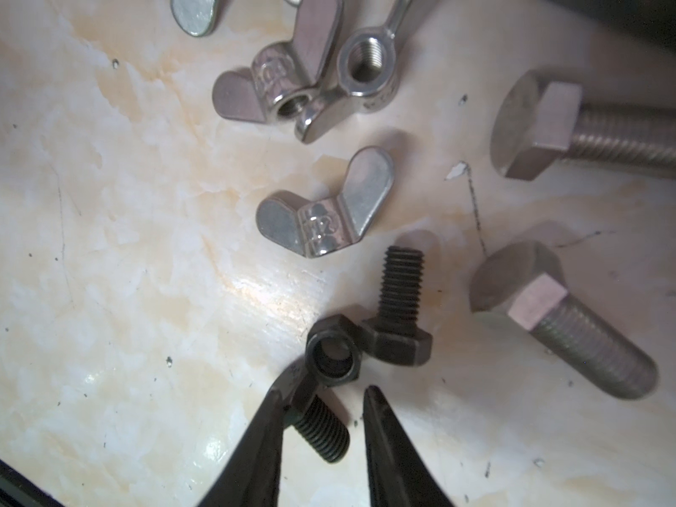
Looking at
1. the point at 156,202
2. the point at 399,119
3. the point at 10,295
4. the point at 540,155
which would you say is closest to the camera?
the point at 540,155

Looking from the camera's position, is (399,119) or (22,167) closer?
(399,119)

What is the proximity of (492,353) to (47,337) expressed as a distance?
213 millimetres

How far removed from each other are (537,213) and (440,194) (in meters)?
0.031

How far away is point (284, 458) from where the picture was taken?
0.127 meters

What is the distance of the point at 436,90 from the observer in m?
0.094

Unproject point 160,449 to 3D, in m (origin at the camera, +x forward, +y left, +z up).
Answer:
(0.140, 0.089, -0.091)

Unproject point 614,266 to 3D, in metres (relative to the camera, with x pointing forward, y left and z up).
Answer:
(0.094, -0.087, -0.004)

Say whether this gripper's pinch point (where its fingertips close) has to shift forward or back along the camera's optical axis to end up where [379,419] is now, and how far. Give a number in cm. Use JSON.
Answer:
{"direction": "back", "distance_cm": 1.7}

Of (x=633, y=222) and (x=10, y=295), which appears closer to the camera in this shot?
(x=633, y=222)

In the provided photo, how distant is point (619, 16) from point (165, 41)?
15.2cm

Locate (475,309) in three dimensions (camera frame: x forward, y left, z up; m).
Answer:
(0.090, -0.042, -0.016)

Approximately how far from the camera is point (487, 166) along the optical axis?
0.313 feet

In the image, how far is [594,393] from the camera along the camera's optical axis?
0.331 feet

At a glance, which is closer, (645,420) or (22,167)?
(645,420)

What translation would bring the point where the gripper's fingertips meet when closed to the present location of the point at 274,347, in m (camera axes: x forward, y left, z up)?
(0.024, 0.023, 0.011)

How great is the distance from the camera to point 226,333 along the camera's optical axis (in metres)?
0.123

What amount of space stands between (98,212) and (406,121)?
14.1 centimetres

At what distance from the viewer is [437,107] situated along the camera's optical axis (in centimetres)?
9.5

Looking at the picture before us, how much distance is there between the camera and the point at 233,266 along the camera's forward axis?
0.388 feet

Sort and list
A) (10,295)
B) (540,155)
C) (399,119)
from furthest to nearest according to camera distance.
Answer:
(10,295)
(399,119)
(540,155)

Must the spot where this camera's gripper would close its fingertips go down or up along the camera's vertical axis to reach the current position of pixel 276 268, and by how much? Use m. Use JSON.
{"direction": "up", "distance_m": 0.043}

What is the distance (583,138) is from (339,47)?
0.077m

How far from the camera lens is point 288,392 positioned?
102 mm

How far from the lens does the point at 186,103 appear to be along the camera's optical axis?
0.367ft

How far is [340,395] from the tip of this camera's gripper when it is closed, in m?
0.023

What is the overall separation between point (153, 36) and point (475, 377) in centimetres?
17.7
